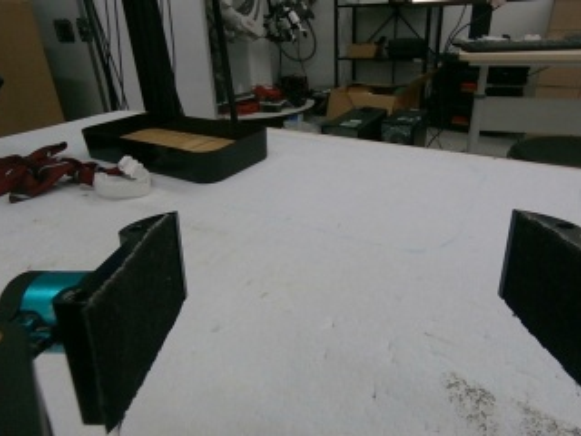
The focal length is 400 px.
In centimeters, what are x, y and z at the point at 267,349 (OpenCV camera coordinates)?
(-1.0, 5.9, 17.8)

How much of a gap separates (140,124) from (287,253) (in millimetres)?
346

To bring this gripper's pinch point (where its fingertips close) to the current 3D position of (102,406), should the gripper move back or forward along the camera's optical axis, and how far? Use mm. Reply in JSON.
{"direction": "back", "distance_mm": 47}

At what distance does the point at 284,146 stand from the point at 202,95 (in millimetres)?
1489

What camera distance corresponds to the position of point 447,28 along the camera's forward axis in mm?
2752

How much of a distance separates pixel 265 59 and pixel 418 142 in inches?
66.88

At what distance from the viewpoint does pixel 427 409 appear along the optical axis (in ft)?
0.480

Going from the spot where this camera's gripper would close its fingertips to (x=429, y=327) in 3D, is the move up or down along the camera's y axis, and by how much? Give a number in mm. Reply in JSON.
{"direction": "down", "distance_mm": 45}

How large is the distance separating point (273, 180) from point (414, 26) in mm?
3011

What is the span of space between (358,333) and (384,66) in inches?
124.59

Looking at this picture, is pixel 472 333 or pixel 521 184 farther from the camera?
pixel 521 184

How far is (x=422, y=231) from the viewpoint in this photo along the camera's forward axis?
26.2 cm

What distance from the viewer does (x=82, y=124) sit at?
597 millimetres

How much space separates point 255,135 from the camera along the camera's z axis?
0.383 metres

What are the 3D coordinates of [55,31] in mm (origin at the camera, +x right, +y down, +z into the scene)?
(-1055, -837, 1788)

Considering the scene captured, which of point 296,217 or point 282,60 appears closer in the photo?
point 296,217

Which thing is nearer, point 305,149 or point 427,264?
point 427,264

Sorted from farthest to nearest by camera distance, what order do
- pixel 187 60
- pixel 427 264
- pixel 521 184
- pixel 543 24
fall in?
pixel 543 24 > pixel 187 60 > pixel 521 184 > pixel 427 264

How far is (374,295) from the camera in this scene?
0.679ft

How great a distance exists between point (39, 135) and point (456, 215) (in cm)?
55.0

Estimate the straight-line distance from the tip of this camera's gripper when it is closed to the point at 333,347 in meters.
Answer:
0.083

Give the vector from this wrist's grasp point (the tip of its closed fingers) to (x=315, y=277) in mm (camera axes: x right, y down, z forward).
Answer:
(2, 27, 113)

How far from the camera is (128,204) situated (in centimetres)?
32.8

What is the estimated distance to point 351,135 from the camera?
160.2 cm

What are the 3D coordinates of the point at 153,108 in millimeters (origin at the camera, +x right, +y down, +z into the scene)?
(-171, -138, 497)

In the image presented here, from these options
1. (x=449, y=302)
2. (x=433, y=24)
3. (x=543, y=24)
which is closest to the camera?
(x=449, y=302)

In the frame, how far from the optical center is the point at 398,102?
2409 millimetres
